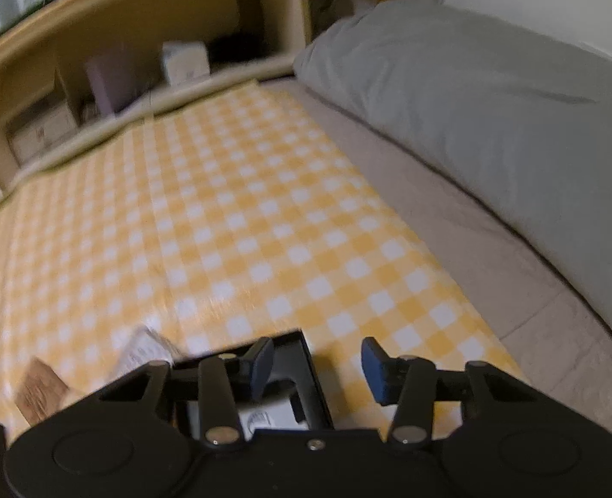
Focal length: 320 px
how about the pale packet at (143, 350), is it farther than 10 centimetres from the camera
Yes.
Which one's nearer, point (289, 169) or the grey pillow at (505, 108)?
The grey pillow at (505, 108).
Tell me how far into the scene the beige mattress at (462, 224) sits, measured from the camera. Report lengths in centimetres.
Around 32.1 centimetres.
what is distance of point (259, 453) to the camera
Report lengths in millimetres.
Around 50 millimetres.
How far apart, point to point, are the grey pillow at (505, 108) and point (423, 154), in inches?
Around 4.8 inches.
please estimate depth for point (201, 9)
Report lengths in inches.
Around 23.7 inches.
